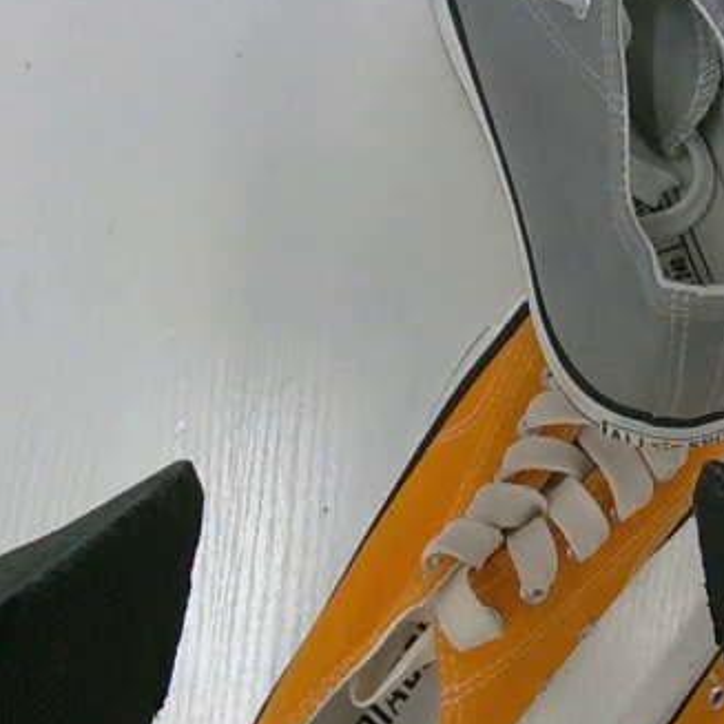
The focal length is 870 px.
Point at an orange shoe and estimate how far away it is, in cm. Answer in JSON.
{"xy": [481, 578], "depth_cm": 23.0}
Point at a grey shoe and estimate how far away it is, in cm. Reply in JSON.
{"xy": [594, 38], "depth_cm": 21.9}
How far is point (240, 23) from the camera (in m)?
0.32
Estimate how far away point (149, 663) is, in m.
0.12
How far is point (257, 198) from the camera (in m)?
0.32
